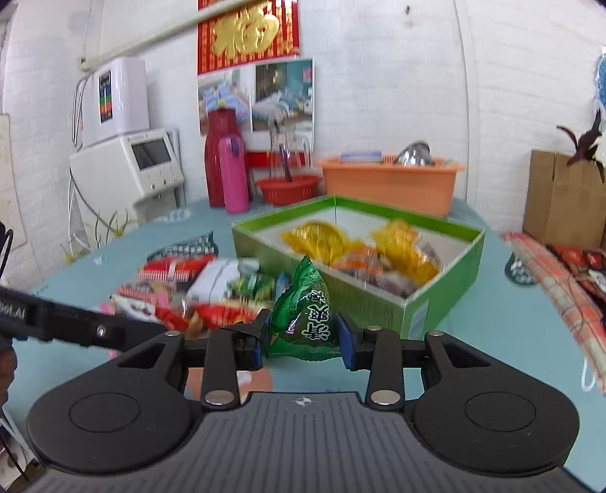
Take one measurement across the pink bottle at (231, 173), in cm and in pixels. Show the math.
Real span ≈ 6.6 cm
Endpoints: (220, 175), (246, 172)
Span in the image = sqrt((246 - 220)^2 + (175 - 172)^2) = 26 px
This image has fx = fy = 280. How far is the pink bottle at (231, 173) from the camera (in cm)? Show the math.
Distance = focal length * real span / span in the image = 280 * 6.6 / 26 = 71.1 cm
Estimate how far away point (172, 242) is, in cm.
54.6
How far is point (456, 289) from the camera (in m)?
0.27
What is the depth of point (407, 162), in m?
0.52
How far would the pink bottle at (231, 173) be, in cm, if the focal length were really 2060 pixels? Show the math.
Distance = focal length * real span / span in the image = 2060 * 6.6 / 26 = 522.9 cm
